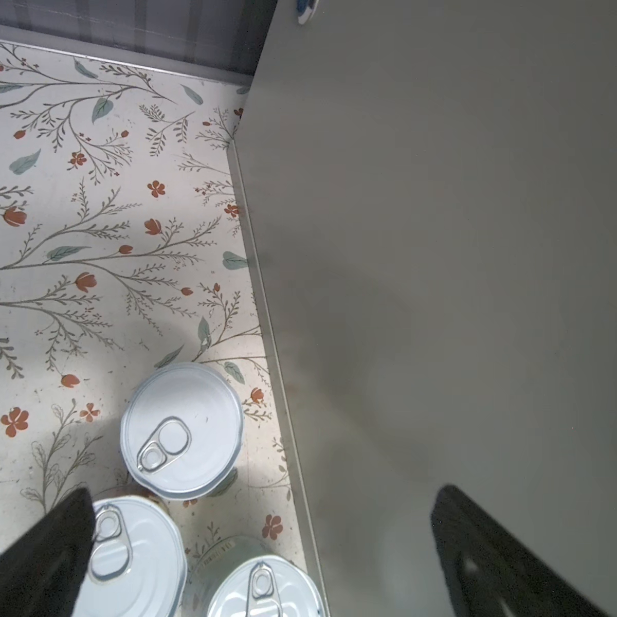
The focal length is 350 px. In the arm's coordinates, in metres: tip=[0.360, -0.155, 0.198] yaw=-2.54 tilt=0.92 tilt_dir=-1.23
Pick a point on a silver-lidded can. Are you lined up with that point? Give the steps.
Silver-lidded can: pixel (244, 581)
Going straight down, the gripper lands at: (192, 490)
Offset right in the image ≈ 0.033 m
Offset up in the image ≈ -0.044 m
Image right, in the arm's axes = (cos(yaw), sin(yaw)) = (cos(-2.54), sin(-2.54)) = (-0.824, -0.566)
Image up, in the arm's axes = (-sin(yaw), cos(yaw)) = (0.566, -0.824)
Move = offset right * image right + offset up * image up = 0.033 * (-0.824, -0.566) + (-0.044) * (0.566, -0.824) = (-0.052, 0.018) m
Goal = tip + move = (0.360, -0.155) + (-0.052, 0.018) = (0.308, -0.137) m
Distance to move = sqrt((-0.052)^2 + 0.018^2) = 0.055 m
Lined up (within 0.02 m)? 0.055 >= 0.02, so no
